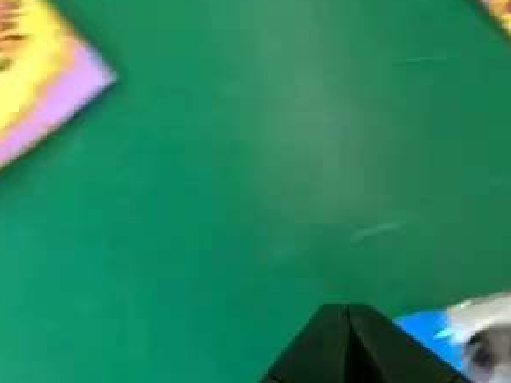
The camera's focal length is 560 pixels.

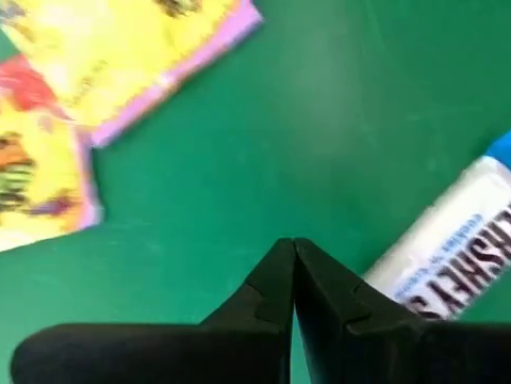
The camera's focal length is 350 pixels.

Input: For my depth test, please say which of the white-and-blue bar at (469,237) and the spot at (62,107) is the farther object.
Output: Probably the spot at (62,107).
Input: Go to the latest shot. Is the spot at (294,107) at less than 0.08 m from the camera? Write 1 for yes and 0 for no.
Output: 0
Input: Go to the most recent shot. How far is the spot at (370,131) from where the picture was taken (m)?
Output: I'd estimate 0.124 m.
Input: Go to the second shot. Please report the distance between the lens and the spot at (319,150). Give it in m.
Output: Close to 0.127 m.
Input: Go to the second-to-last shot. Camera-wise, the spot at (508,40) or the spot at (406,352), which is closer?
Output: It's the spot at (406,352).
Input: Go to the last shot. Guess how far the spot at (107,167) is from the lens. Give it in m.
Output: It's roughly 0.141 m from the lens.
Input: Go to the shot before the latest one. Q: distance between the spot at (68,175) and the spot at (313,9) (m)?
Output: roughly 0.070 m
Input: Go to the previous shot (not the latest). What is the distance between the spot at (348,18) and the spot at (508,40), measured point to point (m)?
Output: Around 0.038 m.
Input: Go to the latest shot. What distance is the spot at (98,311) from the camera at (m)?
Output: Depth: 0.139 m.
